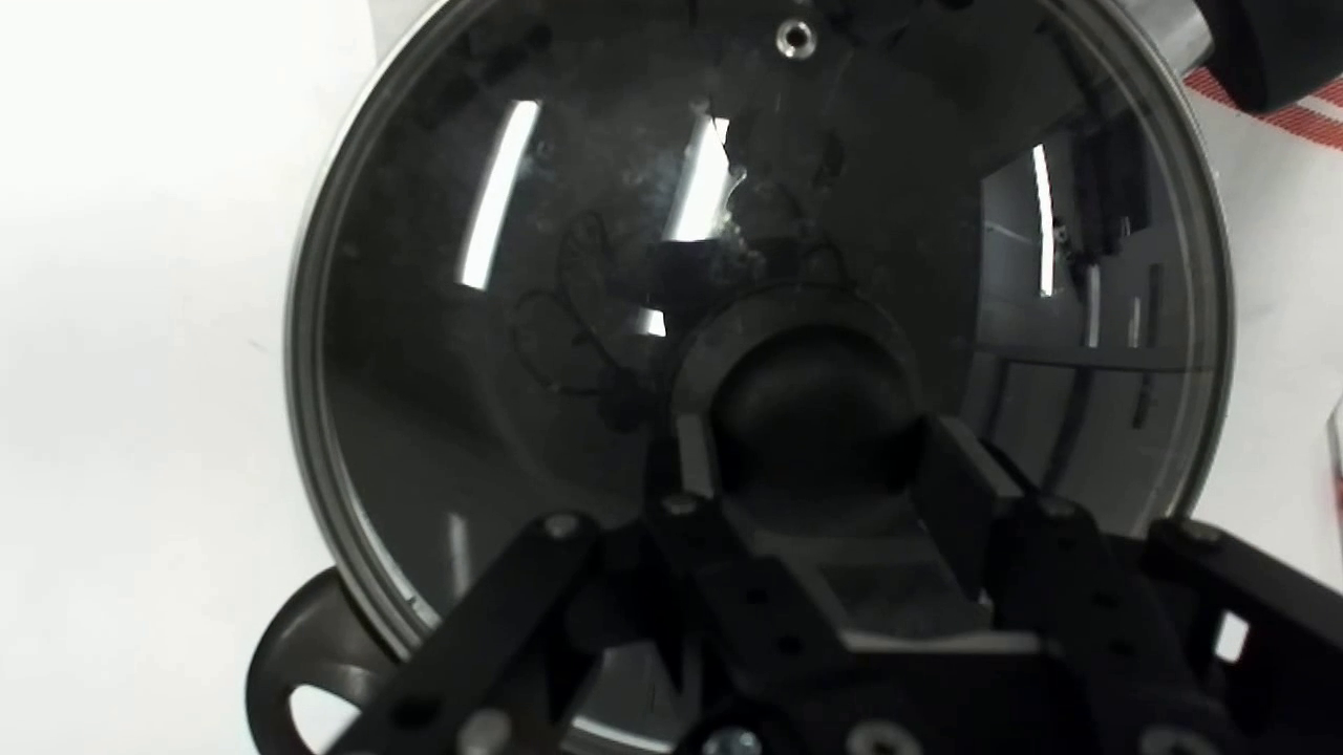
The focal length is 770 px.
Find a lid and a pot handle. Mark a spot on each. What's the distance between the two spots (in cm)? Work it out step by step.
Lid: at (651, 181), depth ≈ 20.2 cm
Pot handle: at (319, 651), depth ≈ 22.7 cm
Gap across the image ≈ 16.5 cm
Depth gap = 22.7 − 20.2 = 2.5 cm
Distance = √(gap across the image² + depth gap²) = √(16.5² + 2.5²) = 16.7 cm
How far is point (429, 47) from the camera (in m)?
0.194
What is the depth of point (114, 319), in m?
0.301
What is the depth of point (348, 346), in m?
0.210
